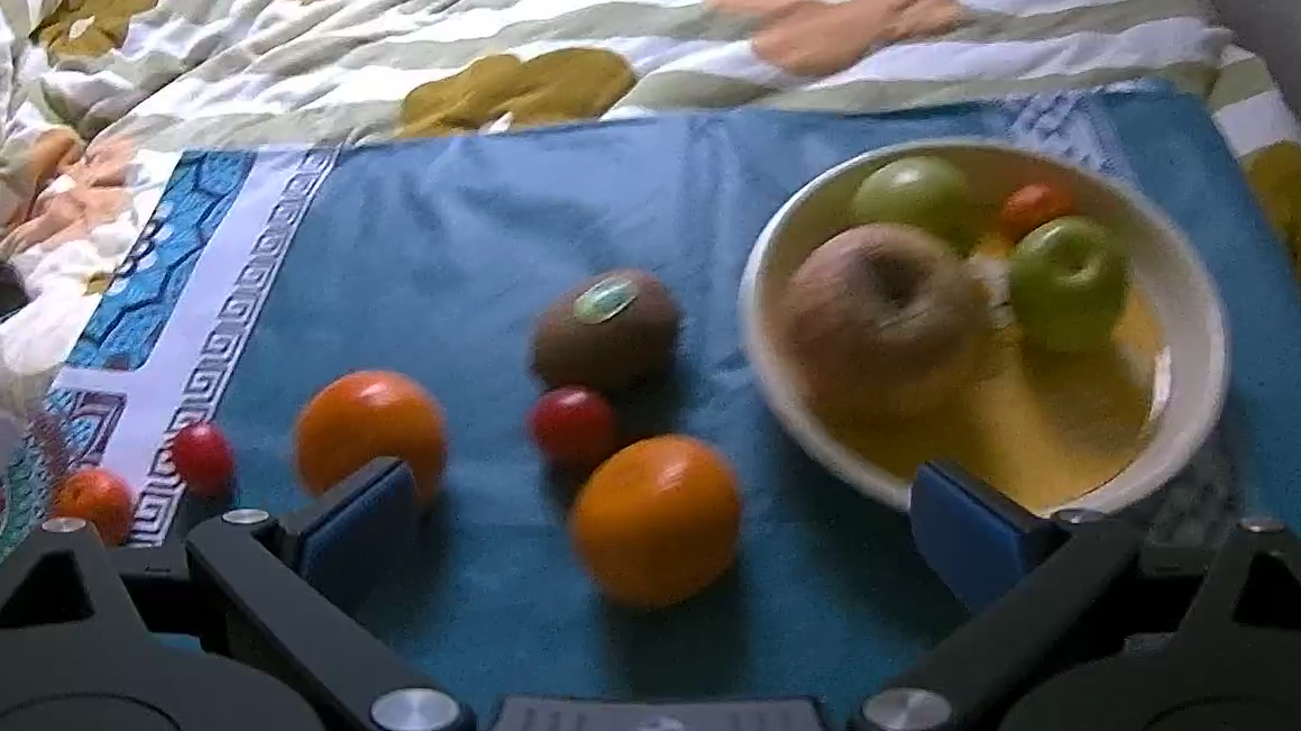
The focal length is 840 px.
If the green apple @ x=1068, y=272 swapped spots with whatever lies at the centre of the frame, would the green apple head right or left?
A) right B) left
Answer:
B
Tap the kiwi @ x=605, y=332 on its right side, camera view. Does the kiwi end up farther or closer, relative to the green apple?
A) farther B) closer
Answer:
A
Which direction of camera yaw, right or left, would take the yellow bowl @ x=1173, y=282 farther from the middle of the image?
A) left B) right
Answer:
A
